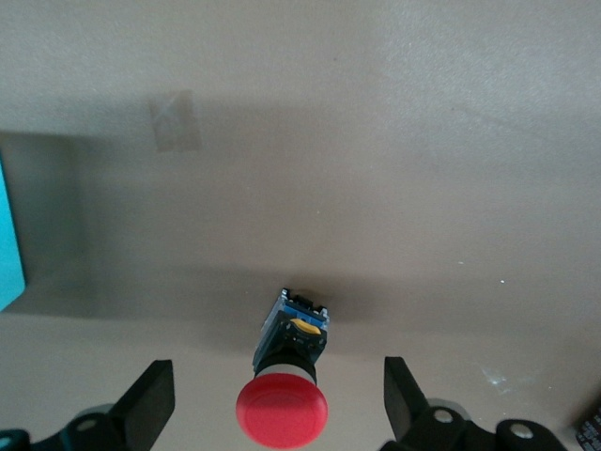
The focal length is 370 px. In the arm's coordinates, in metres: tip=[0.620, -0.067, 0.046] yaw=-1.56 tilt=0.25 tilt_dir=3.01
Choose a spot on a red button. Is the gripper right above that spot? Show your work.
Red button: pixel (283, 409)
Spot straight below the gripper: (280, 367)
Gap right in the picture ≈ 0.002 m
Gap up in the picture ≈ -0.005 m
Picture right, in the arm's axes = (cos(yaw), sin(yaw)) = (cos(-1.56), sin(-1.56)) = (0.011, -1.000)
Picture up, in the arm's axes = (-sin(yaw), cos(yaw)) = (1.000, 0.011)
Move = gap right × picture right + gap up × picture up = 0.002 × (0.011, -1.000) + (-0.005) × (1.000, 0.011) = (-0.005, -0.002) m
Target = tip + move = (0.620, -0.067) + (-0.005, -0.002) = (0.615, -0.069) m
Distance to move = √((-0.005)² + (-0.002)²) = 0.005 m
Lined up (within 0.02 m)? 0.005 < 0.02, so yes
